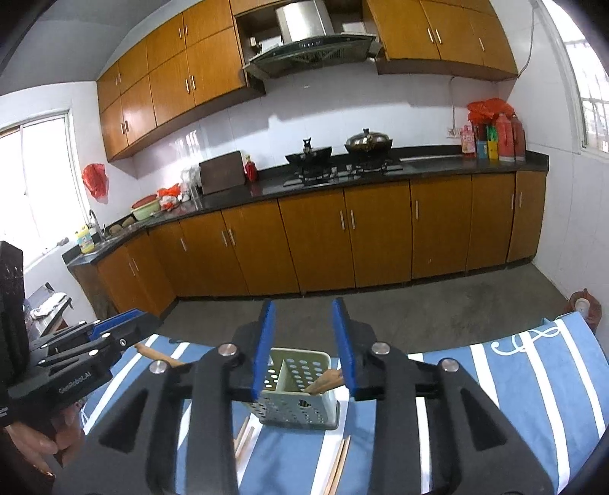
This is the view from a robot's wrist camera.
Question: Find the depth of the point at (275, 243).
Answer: roughly 145.7 centimeters

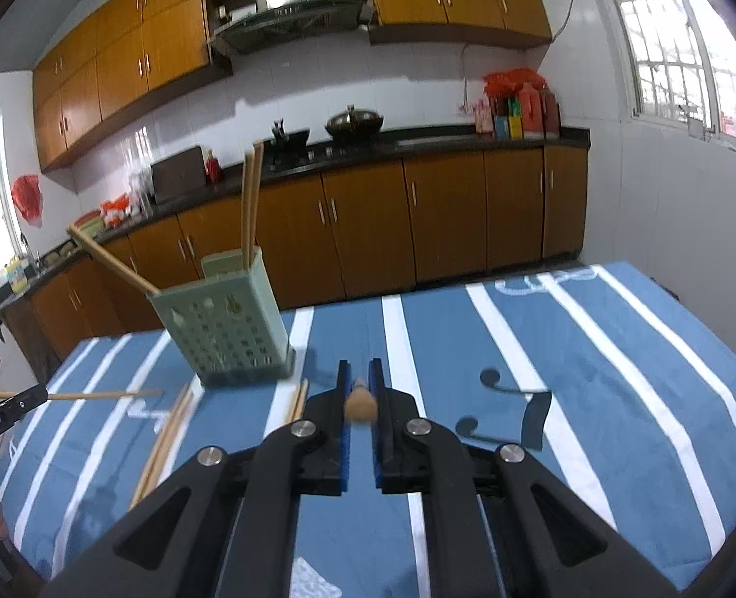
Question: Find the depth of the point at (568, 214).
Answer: roughly 148.1 centimeters

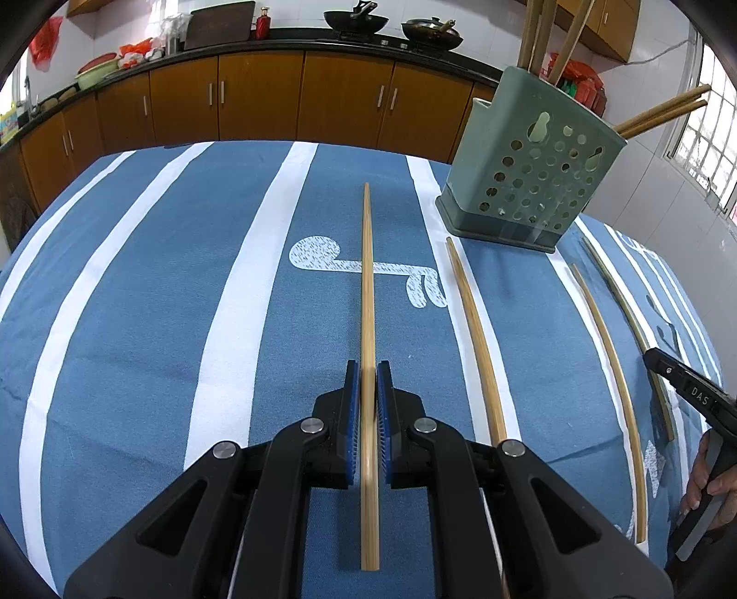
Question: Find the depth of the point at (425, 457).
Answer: roughly 6.6 centimeters

